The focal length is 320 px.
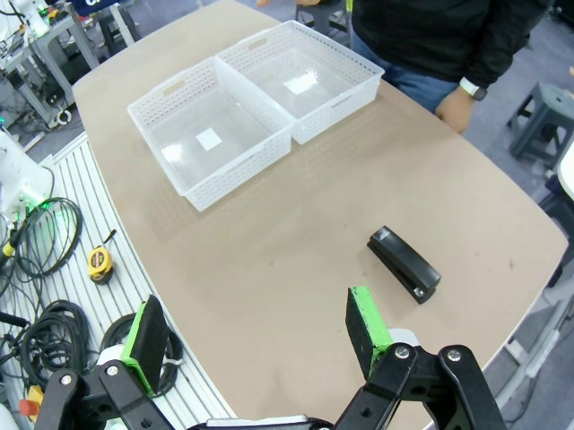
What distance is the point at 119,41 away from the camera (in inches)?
92.60

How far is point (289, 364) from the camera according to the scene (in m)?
0.404

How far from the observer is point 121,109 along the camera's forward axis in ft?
2.248

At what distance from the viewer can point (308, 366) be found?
1.311ft

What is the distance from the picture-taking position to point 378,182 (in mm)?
518

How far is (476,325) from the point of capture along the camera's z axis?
15.52 inches

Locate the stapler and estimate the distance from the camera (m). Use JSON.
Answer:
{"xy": [404, 265], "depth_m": 0.407}

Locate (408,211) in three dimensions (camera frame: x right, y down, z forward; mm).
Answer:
(191, -15, 489)

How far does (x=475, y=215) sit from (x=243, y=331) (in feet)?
1.338

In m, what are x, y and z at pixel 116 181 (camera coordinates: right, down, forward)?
(-0.341, -0.080, 0.581)

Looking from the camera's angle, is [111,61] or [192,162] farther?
[111,61]

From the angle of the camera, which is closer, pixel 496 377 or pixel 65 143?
pixel 496 377

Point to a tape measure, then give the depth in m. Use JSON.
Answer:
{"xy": [101, 265], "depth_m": 0.612}

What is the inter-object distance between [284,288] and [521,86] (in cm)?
245.6

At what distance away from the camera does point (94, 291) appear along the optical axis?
0.635 m

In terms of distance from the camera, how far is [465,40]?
1.671ft

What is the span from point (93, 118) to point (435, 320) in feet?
2.786

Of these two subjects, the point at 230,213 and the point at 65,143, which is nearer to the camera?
the point at 230,213

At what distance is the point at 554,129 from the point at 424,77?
1644 millimetres
